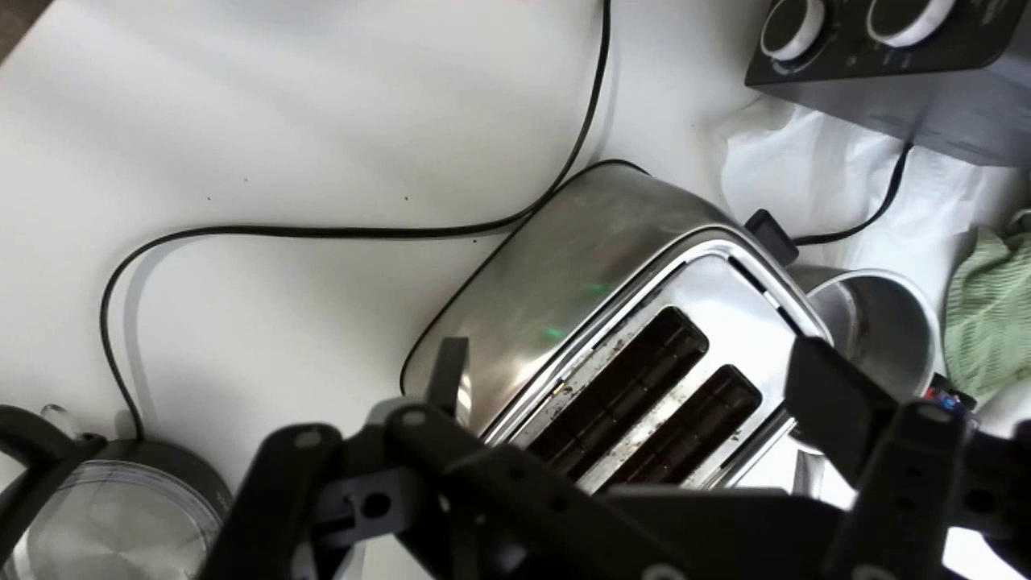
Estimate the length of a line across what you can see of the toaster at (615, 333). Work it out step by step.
Actual span ~ 22.4 cm
Edge pixels: (489, 257), (782, 434)
Apparent span = sqrt((782 - 489)**2 + (434 - 257)**2) = 342 px
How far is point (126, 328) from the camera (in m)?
0.431
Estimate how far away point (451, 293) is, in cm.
46.6
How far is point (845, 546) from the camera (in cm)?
7.4
